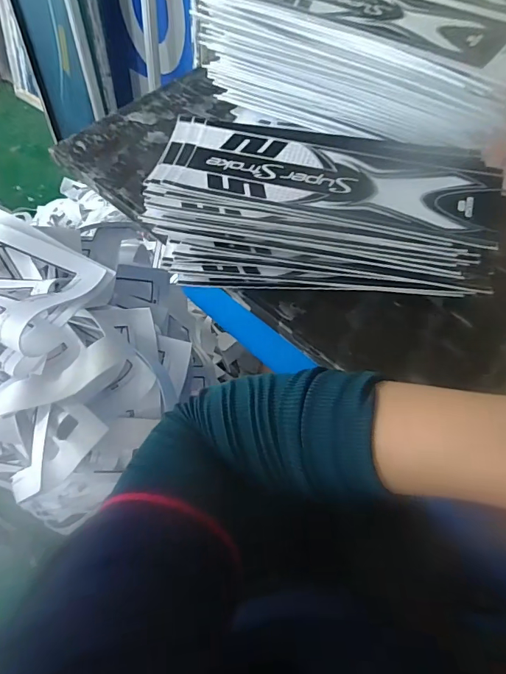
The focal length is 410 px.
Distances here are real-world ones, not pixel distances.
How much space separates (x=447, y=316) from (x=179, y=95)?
18.32 inches

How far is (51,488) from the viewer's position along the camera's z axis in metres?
0.487

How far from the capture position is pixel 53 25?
5.756 feet

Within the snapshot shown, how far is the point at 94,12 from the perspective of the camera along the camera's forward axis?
5.101 feet

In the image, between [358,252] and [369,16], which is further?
[369,16]

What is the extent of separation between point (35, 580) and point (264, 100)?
1.333m

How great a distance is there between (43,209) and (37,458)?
1914mm

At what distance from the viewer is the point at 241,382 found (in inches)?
10.67

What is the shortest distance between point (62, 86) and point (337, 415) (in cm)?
228.5

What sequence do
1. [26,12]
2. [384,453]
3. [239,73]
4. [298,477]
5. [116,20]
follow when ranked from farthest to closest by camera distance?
[26,12], [116,20], [239,73], [298,477], [384,453]

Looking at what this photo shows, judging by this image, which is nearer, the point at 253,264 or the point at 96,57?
the point at 253,264

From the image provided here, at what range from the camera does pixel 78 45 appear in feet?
5.350

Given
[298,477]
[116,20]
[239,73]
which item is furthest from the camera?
[116,20]

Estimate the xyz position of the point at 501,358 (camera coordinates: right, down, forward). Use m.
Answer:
(0.208, 0.019, 0.343)

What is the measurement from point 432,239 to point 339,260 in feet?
0.245

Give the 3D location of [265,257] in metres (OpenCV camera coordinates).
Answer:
(0.011, -0.071, 0.373)

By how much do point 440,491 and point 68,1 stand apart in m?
1.987

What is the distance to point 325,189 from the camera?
1.175ft

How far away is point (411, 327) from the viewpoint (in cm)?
36.4

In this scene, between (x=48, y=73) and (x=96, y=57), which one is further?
(x=48, y=73)

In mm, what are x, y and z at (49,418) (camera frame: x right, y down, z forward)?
(-225, 91, 457)

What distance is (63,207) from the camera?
1948 mm

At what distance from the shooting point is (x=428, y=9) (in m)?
0.419
